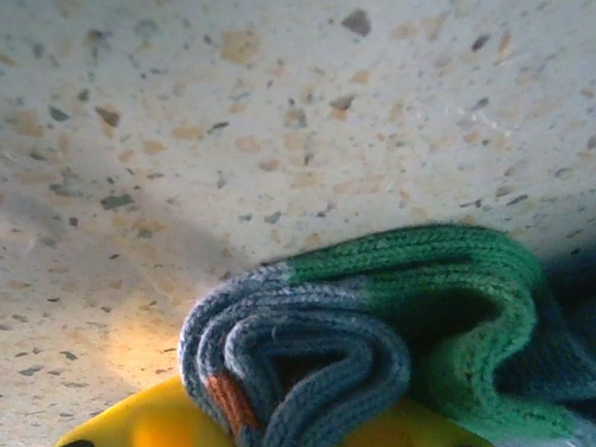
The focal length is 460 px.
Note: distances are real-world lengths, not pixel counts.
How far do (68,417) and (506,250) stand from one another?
0.106 metres

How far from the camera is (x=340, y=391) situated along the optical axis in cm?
7.3

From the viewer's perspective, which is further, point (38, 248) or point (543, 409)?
point (543, 409)

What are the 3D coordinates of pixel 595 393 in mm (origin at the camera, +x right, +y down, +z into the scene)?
(52, 30, 84)

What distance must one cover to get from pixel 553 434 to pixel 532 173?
0.047 m

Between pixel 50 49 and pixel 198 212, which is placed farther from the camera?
pixel 198 212

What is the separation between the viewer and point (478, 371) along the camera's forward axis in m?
0.078

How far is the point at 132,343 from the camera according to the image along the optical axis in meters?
0.086

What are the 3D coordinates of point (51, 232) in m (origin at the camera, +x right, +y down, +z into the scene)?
(-0.033, 0.001, 0.059)

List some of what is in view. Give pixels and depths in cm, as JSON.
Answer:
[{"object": "grey-blue sock", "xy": [301, 336], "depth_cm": 7.6}]

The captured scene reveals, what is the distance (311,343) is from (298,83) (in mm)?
44

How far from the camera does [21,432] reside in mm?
112

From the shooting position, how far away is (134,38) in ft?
0.135

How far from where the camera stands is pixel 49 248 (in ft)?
0.200

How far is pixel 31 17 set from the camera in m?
0.038

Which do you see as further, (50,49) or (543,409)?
(543,409)

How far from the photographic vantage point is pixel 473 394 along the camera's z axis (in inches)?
3.10
